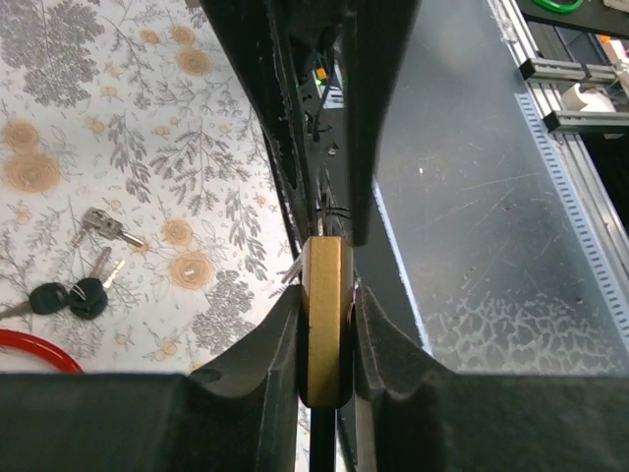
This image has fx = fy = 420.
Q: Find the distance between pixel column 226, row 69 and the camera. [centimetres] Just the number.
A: 53.0
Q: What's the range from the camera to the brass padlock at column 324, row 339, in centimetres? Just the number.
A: 10.9
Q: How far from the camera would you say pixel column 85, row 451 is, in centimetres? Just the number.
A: 3.1
